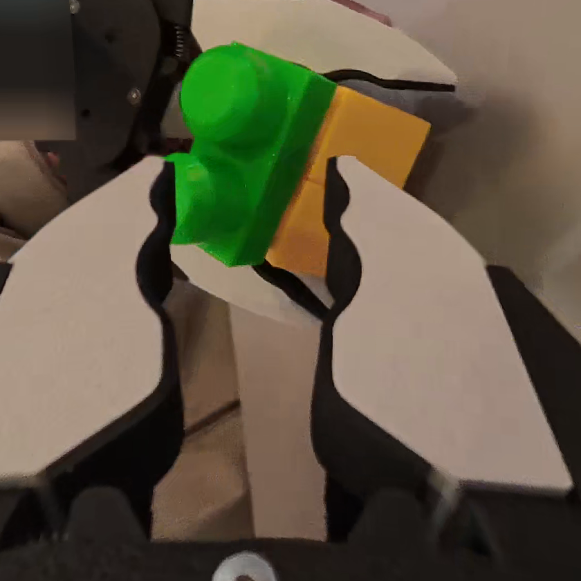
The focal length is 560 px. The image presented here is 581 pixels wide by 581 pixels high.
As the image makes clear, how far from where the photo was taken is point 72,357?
76mm

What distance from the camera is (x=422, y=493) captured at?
0.070 metres

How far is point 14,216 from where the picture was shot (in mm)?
467

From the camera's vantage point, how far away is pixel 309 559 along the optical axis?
0.184 ft

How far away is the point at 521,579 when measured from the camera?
0.057 metres
